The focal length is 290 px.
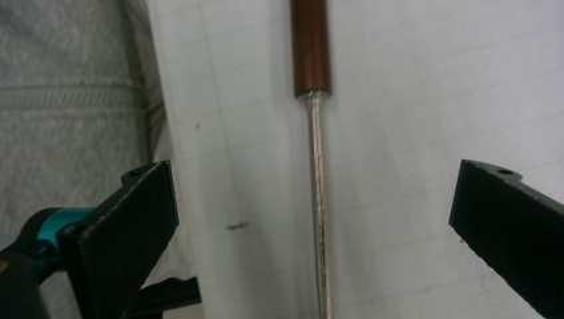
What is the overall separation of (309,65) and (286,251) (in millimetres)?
82

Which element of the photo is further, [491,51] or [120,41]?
[120,41]

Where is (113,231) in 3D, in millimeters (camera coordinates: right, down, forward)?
(-38, 17, 66)

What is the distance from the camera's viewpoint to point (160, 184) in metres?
0.087

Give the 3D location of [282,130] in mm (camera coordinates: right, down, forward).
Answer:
(1, -13, 137)

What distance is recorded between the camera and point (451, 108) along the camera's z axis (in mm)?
130

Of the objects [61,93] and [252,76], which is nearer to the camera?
[252,76]

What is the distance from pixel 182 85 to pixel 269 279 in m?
0.102

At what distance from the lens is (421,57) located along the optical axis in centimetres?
13.4

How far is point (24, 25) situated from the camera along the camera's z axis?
17.5 cm

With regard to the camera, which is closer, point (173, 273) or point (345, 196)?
point (345, 196)

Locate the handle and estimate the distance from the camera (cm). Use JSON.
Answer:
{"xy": [310, 45], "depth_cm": 12.2}

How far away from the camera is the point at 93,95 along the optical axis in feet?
0.587

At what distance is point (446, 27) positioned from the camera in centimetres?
13.5

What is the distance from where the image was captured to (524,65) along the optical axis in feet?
0.424

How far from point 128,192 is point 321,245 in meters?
0.083

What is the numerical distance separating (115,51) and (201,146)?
11.2cm

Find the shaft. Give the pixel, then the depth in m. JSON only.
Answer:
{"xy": [319, 185], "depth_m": 0.131}

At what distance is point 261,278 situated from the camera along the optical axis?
13.0cm
